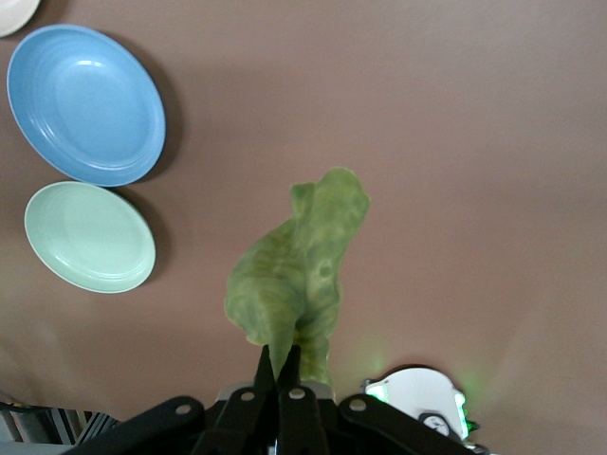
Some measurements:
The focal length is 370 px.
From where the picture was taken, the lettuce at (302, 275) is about 0.155 m away.
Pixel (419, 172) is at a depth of 0.500 m.
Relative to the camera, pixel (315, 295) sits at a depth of 0.154 m.
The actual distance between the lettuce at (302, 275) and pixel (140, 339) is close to 0.648 m.
